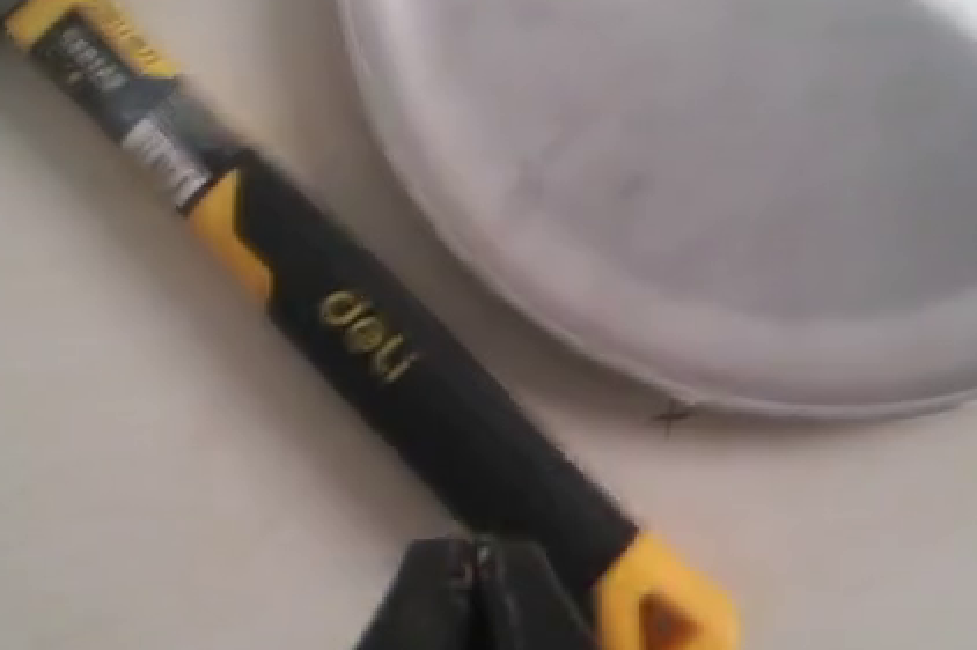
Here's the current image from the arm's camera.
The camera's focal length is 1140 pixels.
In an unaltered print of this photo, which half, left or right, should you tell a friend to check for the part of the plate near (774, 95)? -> right
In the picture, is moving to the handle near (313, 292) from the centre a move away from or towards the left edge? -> towards
